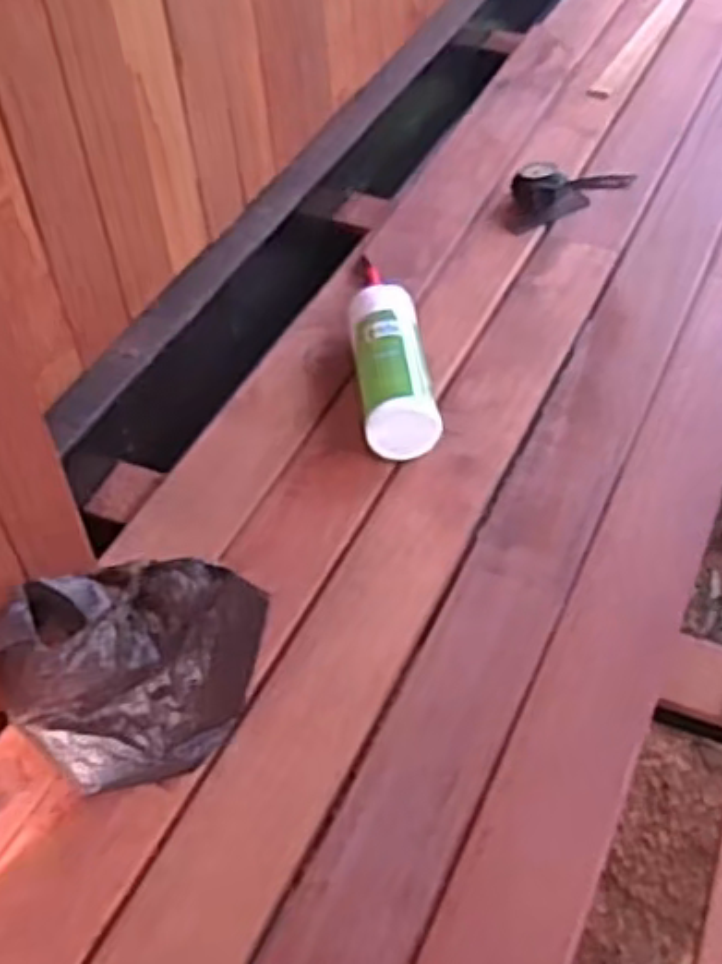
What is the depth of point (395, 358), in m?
1.02
